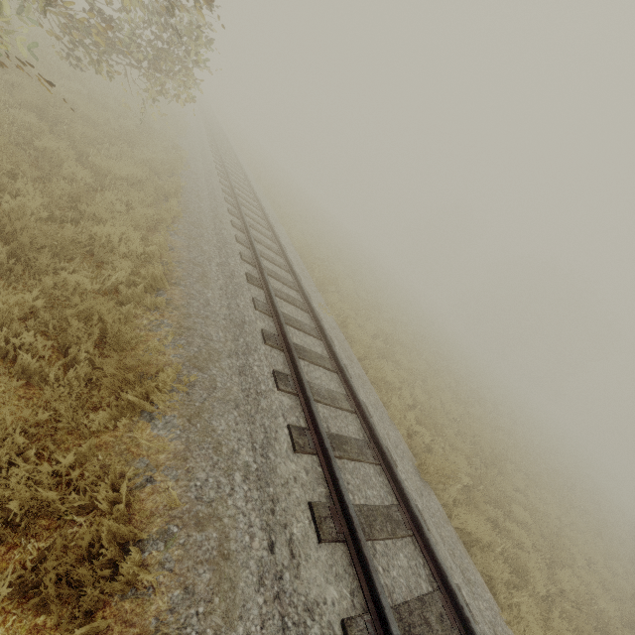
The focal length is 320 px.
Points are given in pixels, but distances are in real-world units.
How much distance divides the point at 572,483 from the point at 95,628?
76.8 ft

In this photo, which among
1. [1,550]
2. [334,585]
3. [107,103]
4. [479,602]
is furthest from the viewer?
[107,103]

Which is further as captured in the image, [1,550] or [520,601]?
[520,601]

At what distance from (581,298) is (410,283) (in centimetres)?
2433

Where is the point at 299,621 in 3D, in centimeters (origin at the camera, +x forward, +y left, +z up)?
(285, 16, -273)

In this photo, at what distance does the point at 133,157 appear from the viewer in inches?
384

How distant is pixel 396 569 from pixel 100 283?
5.81 meters

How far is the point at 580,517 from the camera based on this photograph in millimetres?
14766

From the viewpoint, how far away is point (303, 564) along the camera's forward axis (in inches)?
127

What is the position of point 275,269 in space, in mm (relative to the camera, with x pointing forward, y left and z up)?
(9570, 1271, 1451)

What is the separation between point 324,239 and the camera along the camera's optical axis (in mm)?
24969

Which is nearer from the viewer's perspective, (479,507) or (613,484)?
(479,507)

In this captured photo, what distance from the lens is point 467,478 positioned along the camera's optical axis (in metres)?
7.75

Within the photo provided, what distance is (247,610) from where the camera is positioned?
271 cm

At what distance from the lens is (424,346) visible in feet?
64.3

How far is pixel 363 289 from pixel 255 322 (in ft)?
44.8

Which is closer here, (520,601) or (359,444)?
(359,444)

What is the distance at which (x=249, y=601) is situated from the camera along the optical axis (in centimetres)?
277

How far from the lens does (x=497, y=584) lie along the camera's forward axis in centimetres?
629

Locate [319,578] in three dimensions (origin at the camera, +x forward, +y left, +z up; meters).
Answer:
(3.19, -0.02, -2.62)

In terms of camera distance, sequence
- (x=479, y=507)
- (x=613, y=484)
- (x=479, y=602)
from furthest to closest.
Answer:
1. (x=613, y=484)
2. (x=479, y=507)
3. (x=479, y=602)

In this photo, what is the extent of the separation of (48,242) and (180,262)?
226 cm
